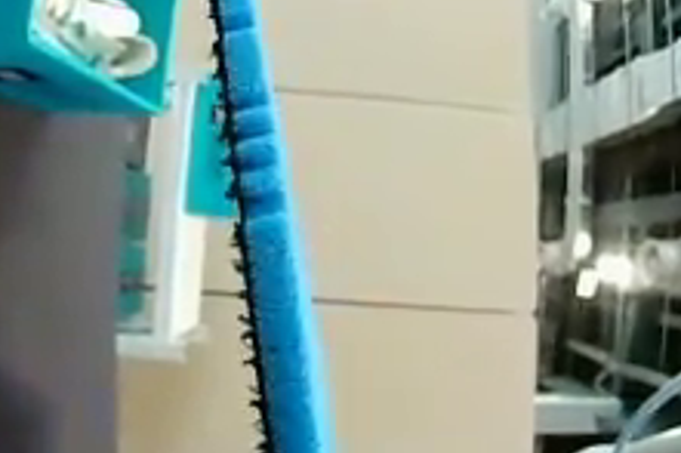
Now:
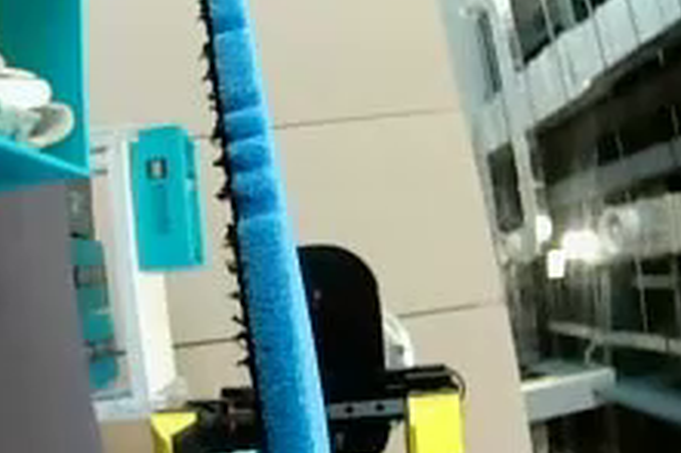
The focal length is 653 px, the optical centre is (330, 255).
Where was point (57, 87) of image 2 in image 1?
[145, 20]
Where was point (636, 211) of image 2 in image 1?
[676, 248]
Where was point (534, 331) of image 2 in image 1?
[552, 345]
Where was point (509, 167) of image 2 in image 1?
[561, 178]
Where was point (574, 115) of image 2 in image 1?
[634, 139]
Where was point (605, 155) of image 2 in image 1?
[657, 186]
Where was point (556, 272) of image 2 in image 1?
[585, 291]
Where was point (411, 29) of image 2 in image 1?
[495, 24]
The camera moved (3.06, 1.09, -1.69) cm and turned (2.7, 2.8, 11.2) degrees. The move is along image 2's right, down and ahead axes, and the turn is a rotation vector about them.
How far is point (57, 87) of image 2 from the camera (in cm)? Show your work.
In image 1: (145, 20)
Lens distortion: too large to triangulate
Depth by eye ~ 72.9 cm
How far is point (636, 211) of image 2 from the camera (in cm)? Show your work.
In image 1: (676, 248)
Lens distortion: too large to triangulate
Depth by eye ~ 650.2 cm
